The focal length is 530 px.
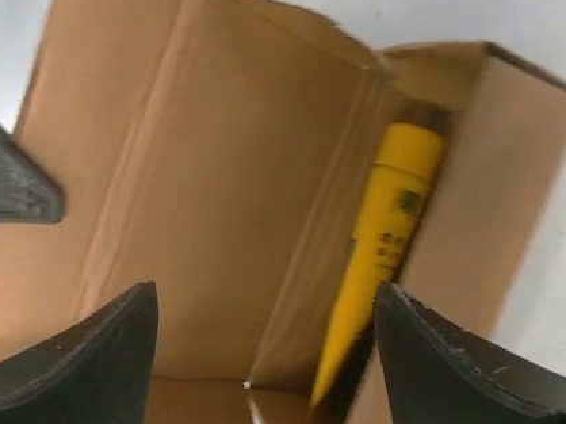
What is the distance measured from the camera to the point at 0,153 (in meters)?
0.192

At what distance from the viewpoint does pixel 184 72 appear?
216 mm

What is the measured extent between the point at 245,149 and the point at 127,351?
0.132m

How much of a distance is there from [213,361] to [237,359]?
0.012 m

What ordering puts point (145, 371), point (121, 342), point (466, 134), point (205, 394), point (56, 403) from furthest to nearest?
point (205, 394)
point (466, 134)
point (145, 371)
point (121, 342)
point (56, 403)

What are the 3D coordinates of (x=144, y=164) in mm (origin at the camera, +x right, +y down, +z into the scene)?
(-58, -20, 220)

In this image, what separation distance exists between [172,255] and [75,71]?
8.5 centimetres

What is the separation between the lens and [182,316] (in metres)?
0.239

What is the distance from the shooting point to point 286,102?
0.234 metres

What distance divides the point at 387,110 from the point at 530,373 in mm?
175

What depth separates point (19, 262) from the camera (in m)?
0.209

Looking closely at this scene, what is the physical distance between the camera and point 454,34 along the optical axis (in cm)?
31.0

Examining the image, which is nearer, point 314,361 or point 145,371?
point 145,371

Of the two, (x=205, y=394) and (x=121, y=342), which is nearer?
(x=121, y=342)

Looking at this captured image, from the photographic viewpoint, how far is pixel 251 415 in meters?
0.246

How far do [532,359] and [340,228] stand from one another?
0.121 m

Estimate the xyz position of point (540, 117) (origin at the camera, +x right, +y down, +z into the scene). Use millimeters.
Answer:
(94, -34, 195)

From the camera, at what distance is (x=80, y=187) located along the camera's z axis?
0.212 metres

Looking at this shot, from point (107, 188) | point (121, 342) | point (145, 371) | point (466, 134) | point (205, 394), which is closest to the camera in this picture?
point (121, 342)

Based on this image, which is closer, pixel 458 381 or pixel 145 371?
pixel 458 381

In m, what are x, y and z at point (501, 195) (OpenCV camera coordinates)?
(0.081, -0.006, 0.199)

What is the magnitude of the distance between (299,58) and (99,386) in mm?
172

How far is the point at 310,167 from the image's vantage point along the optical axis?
0.798ft
